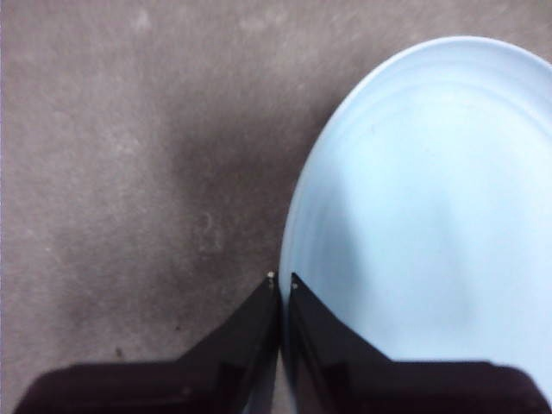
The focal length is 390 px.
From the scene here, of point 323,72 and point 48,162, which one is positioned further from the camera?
point 323,72

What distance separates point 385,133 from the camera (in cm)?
16.8

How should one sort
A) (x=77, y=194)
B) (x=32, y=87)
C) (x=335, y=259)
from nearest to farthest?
(x=335, y=259) → (x=77, y=194) → (x=32, y=87)

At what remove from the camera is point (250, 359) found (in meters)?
0.081

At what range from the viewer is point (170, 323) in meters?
0.206

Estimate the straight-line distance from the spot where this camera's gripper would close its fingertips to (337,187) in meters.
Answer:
0.050

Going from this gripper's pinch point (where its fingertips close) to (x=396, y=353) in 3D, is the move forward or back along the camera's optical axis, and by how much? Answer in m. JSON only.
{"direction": "forward", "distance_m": 0.035}

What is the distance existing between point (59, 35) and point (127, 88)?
0.216 ft

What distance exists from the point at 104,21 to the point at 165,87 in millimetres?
72

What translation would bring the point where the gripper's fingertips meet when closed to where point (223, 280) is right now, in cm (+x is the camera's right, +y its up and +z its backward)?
(-3.2, -1.3, -8.2)

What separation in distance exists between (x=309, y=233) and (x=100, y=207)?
0.136 meters

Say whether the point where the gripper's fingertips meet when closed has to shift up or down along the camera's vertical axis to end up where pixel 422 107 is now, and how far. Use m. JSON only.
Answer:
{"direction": "up", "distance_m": 0.071}

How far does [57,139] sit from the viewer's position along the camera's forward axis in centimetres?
24.0

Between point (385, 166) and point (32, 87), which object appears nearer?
point (385, 166)

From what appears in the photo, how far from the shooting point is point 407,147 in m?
0.173

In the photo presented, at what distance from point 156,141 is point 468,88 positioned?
175 millimetres

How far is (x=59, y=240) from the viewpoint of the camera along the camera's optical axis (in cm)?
21.9

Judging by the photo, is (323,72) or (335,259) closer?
(335,259)

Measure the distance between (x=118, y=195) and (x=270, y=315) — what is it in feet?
0.529

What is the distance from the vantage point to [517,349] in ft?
0.613

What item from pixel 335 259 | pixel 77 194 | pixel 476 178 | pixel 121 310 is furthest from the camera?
pixel 77 194

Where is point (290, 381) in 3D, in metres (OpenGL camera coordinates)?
(0.002, -0.051, -0.114)

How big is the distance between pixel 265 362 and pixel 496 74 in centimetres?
16.6

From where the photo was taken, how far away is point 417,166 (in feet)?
0.574

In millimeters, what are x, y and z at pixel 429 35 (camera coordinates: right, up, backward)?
(104, 121, -277)

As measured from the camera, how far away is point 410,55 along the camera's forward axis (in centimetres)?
16.3

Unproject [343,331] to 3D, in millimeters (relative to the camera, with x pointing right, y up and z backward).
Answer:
(14, -29, -91)
